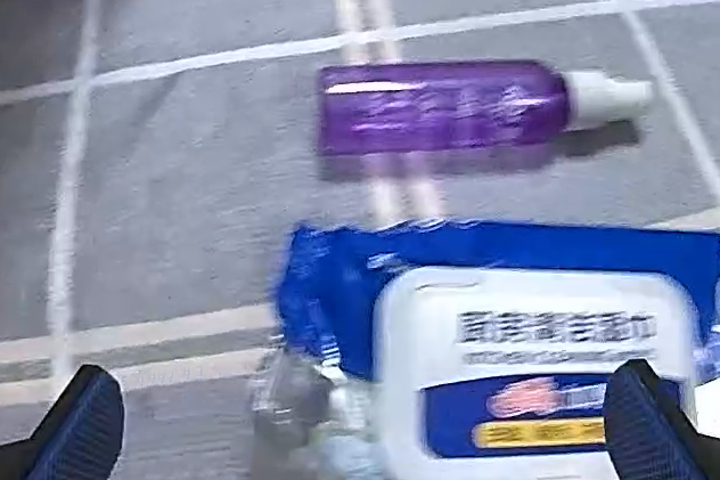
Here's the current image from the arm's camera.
- the purple bottle located at (375, 106) real width: 31 millimeters.
- camera-to-purple bottle located at (375, 106) distance: 237 millimeters.
